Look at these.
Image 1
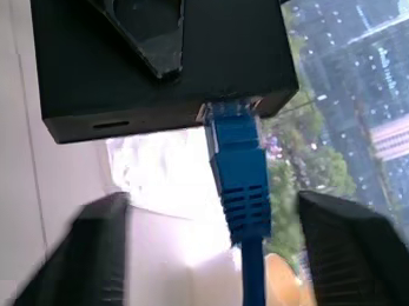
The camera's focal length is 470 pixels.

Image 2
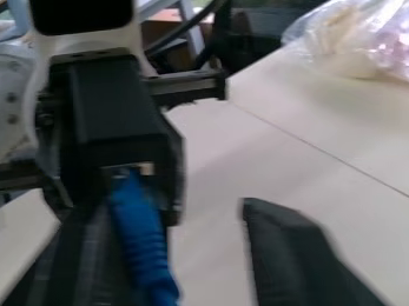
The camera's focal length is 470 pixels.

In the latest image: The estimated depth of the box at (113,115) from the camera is 13.3 cm.
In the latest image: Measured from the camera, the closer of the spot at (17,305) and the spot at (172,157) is the spot at (17,305).
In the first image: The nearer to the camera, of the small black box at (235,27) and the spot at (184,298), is the small black box at (235,27).
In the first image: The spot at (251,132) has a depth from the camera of 11.1 cm.
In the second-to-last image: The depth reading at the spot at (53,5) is 11.1 cm.
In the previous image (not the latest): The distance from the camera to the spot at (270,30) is 12.3 cm.
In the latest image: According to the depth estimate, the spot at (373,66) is 57.3 cm from the camera.
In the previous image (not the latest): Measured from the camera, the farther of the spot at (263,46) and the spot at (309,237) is the spot at (263,46).
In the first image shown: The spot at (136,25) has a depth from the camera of 10.6 cm.
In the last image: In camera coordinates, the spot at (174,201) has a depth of 12.9 cm.
